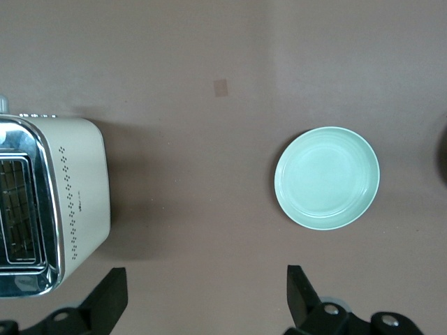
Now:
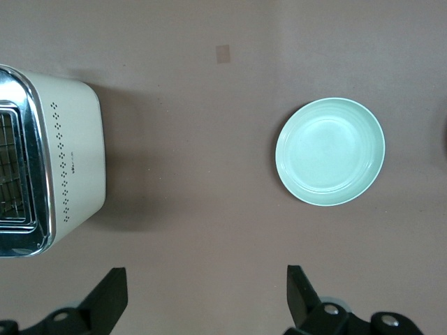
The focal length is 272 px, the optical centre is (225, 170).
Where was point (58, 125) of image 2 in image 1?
[66, 167]
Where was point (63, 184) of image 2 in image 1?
[71, 223]
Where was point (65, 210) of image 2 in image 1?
[73, 248]
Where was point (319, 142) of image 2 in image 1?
[316, 169]
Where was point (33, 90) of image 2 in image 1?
[43, 138]
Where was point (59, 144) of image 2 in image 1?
[67, 186]
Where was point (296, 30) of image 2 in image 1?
[290, 64]
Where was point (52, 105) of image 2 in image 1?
[60, 149]
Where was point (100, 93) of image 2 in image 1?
[103, 128]
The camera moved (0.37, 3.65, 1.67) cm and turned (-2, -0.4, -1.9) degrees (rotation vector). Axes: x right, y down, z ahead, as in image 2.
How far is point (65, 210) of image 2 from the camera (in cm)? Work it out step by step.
In image 1: (73, 248)
Lens distortion: small
With the camera's turn undone = (73, 248) rotated by (2, 0.4, 1.9) degrees = (75, 233)
Disparity in y = 233 - 210 = 23 px
Pixels from centre = 233 - 170 = 63 px
Depth = (focal length * move down - pixels from centre * move ahead) / disparity = (272 * 3.65 - 63 * 1.67) / 23 = (992.8 - 105.21) / 23 = 887.59 / 23 = 38.6 cm
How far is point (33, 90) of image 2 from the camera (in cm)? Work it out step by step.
In image 1: (43, 138)
Lens distortion: small
With the camera's turn undone = (43, 138) rotated by (2, 0.4, 1.9) degrees = (46, 123)
Disparity in y = 123 - 90 = 33 px
Pixels from centre = 123 - 170 = -47 px
Depth = (focal length * move down - pixels from centre * move ahead) / disparity = (272 * 3.65 - (-47) * 1.67) / 33 = (992.8 - (-78.49)) / 33 = 1071.29 / 33 = 32.5 cm
